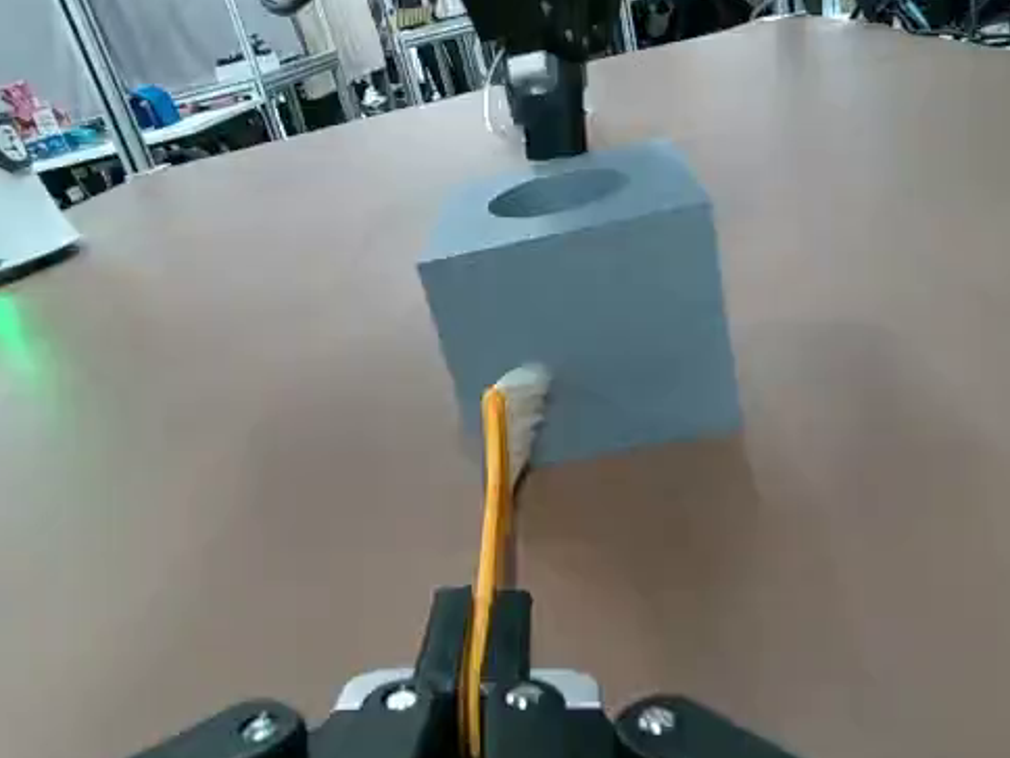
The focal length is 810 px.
Is the width of the block @ (583,297) above 5.6 cm?
Answer:
yep
What's the depth to the thin orange brush @ (491,508)?
Answer:
16.2 cm
